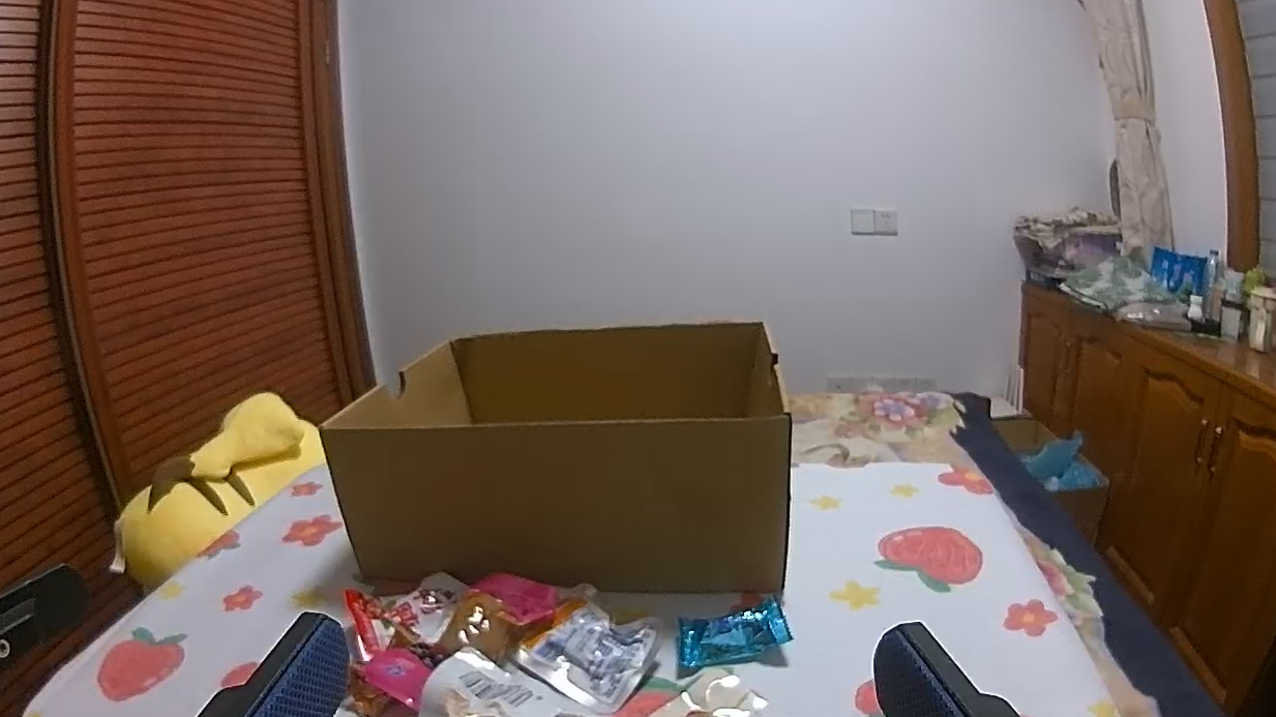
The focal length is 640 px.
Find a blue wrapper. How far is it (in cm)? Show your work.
Location: (729, 639)
Opposite edges: (678, 648), (786, 621)
Apparent span = √((786 - 678)² + (648 - 621)²) = 111 px
True span ≈ 6.3 cm
Distance from the camera = focal length × true span / apparent span = 640 × 6.3 / 111 = 36.3 cm
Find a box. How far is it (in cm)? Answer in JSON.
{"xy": [625, 457], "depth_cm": 36.5}
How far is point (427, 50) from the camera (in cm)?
202.4
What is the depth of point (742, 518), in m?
0.371
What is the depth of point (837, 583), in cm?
39.2
